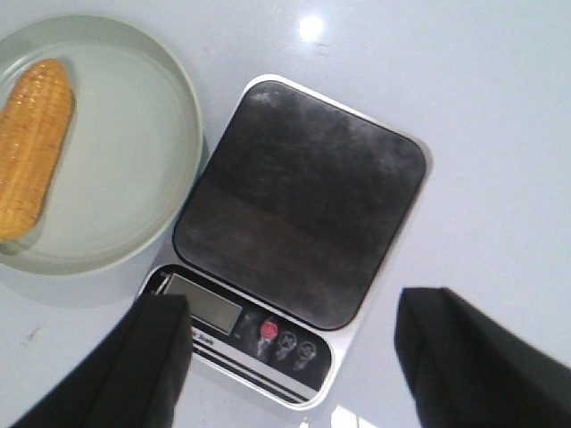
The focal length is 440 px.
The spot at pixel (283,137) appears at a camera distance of 30 cm.
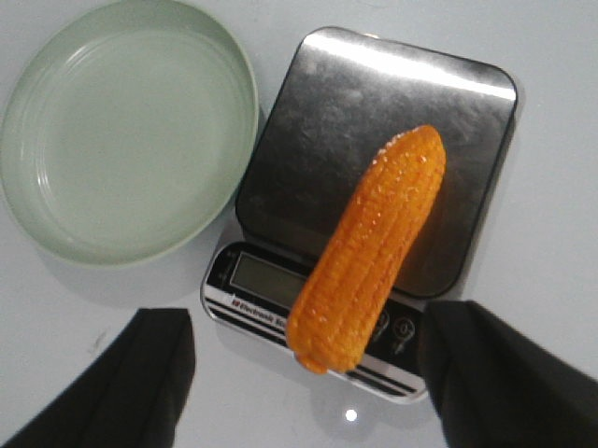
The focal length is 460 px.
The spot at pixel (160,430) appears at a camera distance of 8 cm.
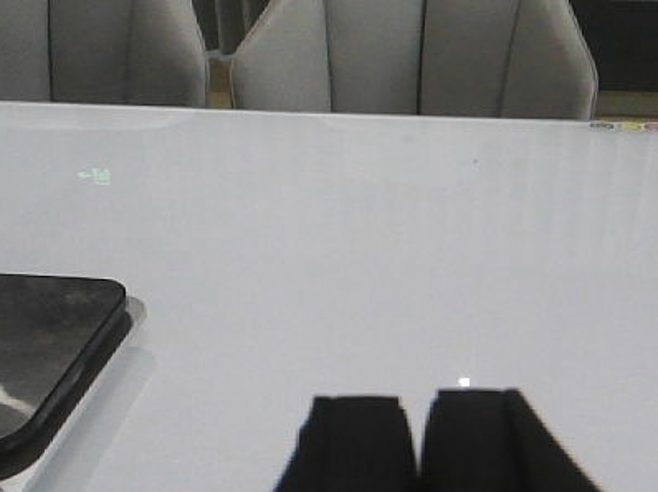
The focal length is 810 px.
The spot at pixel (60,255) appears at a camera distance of 59 cm.
